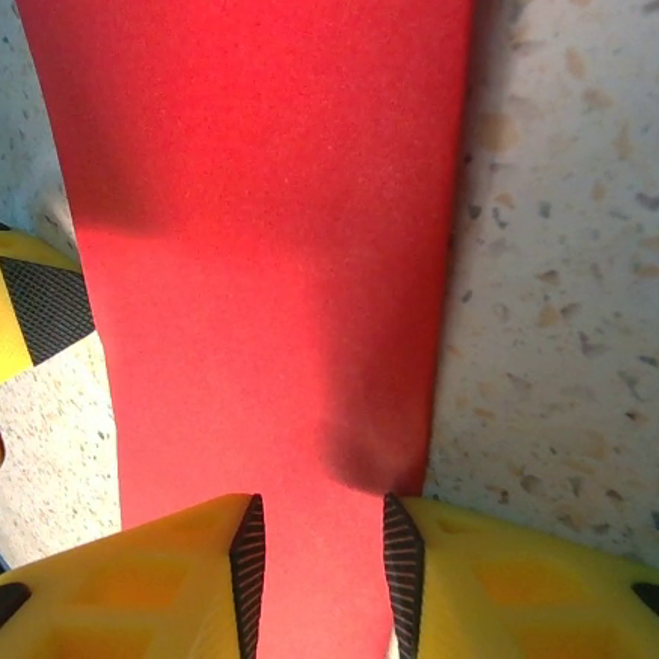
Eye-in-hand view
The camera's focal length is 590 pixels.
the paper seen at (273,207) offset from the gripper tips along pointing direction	1.6 centimeters.
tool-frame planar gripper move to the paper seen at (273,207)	Left 0.8 centimeters / up 4.6 centimeters.
